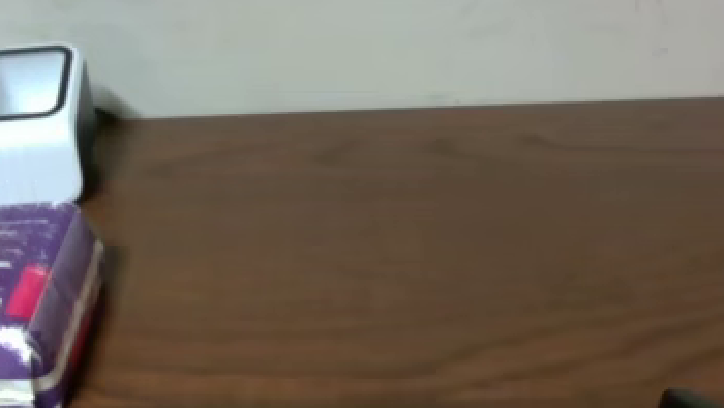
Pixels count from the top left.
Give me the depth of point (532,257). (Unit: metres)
around 0.416 metres
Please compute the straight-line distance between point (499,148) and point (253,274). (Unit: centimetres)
around 24.3 centimetres
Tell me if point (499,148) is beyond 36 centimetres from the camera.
yes
